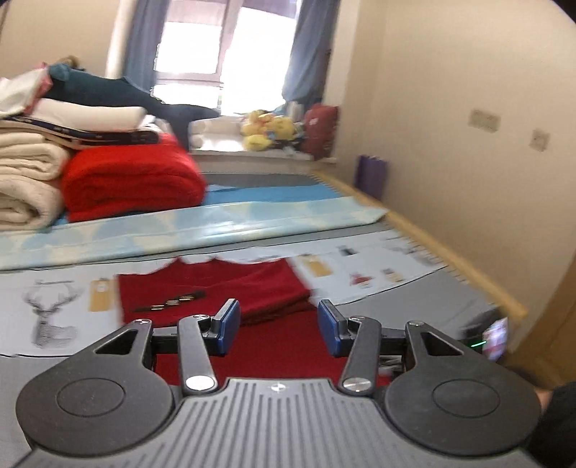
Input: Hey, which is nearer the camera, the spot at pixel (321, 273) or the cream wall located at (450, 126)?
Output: Should be the spot at pixel (321, 273).
